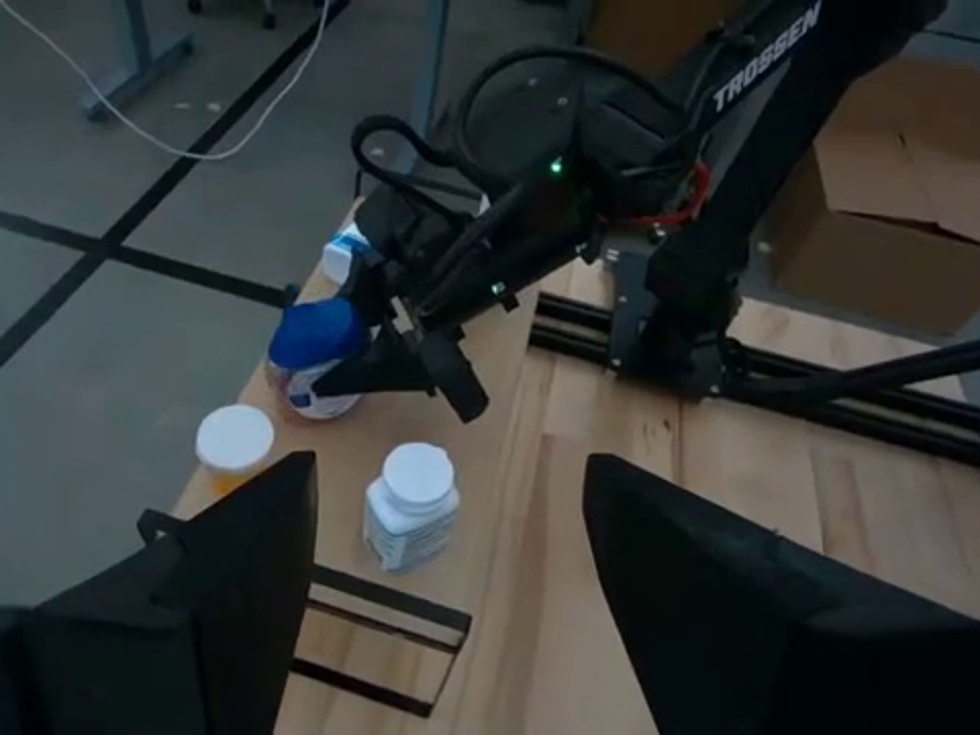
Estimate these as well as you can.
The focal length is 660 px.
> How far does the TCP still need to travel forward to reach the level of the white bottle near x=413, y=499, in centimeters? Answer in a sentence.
In the pointing direction, the distance still to close between the jaws and the white bottle near x=413, y=499 is 21.4 centimeters.
